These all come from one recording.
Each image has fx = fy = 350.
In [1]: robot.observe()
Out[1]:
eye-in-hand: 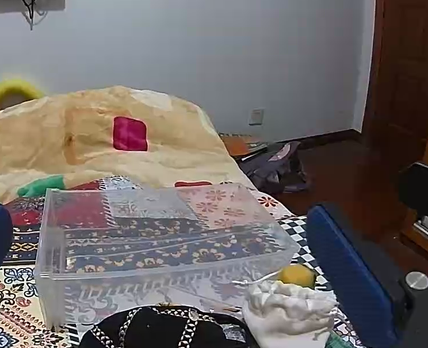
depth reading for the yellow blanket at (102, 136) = 79.2 centimeters
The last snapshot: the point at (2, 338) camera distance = 27.0 centimeters
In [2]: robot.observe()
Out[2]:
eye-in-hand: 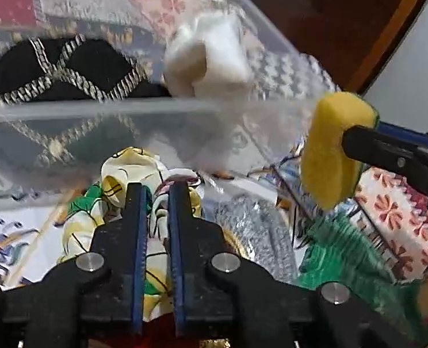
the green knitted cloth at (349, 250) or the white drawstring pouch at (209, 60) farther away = the green knitted cloth
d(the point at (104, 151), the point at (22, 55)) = 9.6 centimeters
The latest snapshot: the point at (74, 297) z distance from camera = 7.0 centimeters
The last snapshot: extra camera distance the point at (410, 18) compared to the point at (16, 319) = 98.7 centimeters
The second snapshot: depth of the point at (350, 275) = 20.7 centimeters
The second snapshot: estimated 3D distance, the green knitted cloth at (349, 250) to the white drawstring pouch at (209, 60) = 15.2 centimeters
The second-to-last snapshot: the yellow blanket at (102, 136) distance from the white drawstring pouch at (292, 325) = 65.2 centimeters
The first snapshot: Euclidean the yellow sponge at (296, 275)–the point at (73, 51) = 145.3 centimeters
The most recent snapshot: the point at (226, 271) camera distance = 8.4 centimeters
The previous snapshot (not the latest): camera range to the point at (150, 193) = 45.1 centimeters
